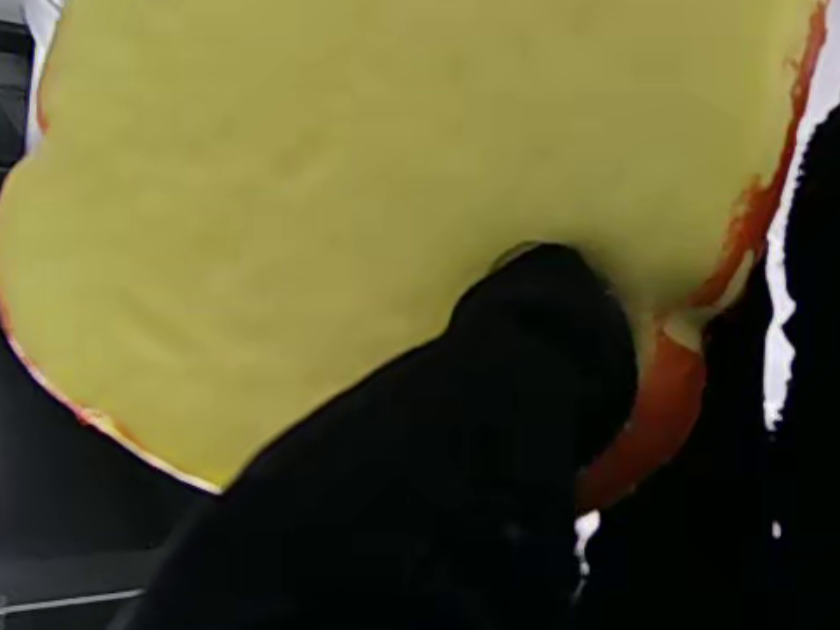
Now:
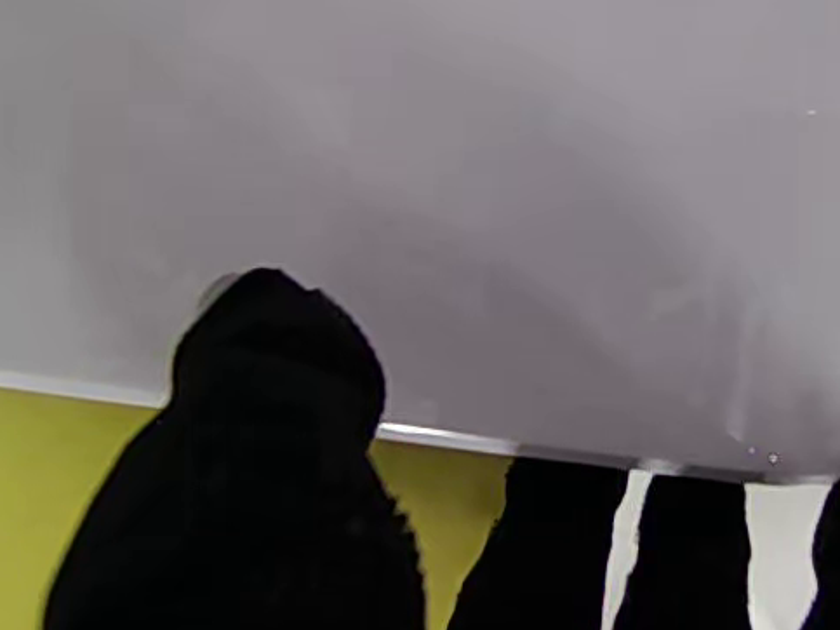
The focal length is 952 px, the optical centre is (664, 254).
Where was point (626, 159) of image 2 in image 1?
out of view
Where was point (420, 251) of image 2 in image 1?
out of view
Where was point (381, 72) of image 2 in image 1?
out of view
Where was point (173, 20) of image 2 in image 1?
out of view
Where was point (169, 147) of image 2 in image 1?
out of view
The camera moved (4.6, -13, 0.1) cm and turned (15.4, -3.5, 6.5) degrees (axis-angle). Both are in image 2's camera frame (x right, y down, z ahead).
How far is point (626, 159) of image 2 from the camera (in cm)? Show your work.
Match in image 1: out of view, so can't triangulate
Estimated depth: about 13.6 cm
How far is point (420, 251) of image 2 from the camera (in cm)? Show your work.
Match in image 1: out of view, so can't triangulate
Estimated depth: about 13.2 cm
